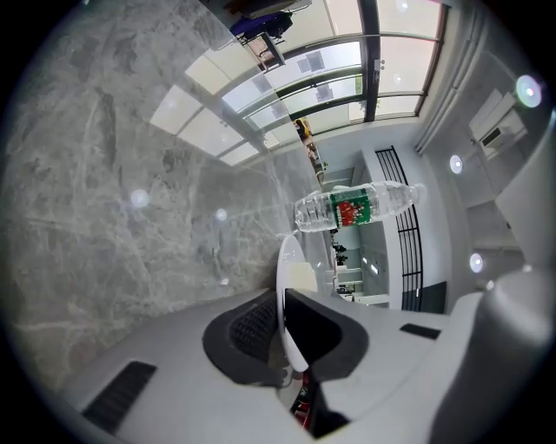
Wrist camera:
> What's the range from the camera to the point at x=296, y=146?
40.9 centimetres
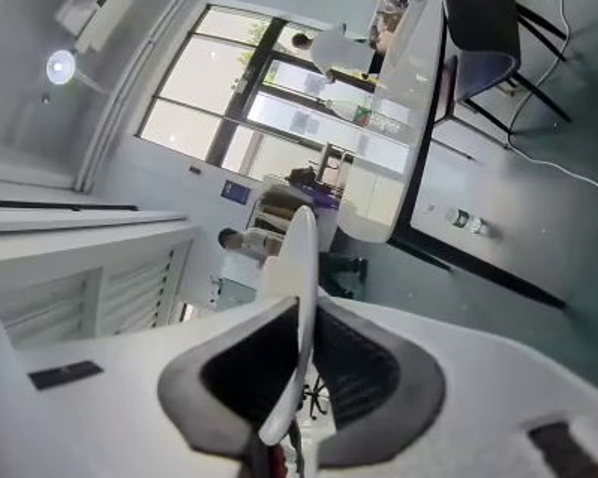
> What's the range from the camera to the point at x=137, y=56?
288.1 centimetres
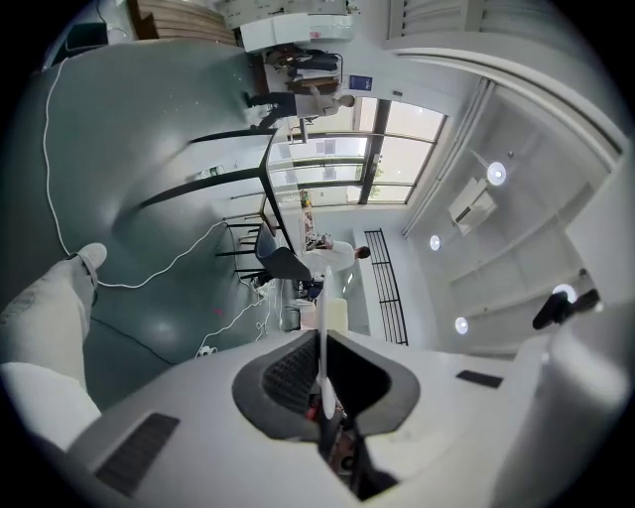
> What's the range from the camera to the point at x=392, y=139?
333.9 centimetres
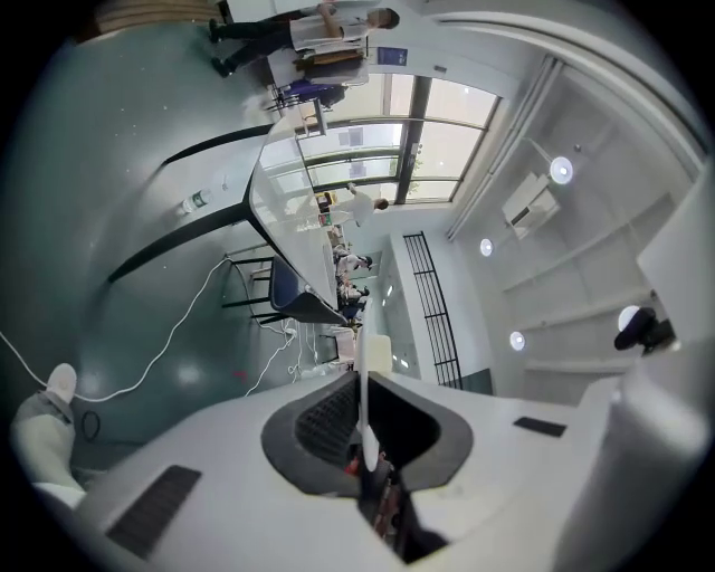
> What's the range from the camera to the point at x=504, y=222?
411.8 centimetres
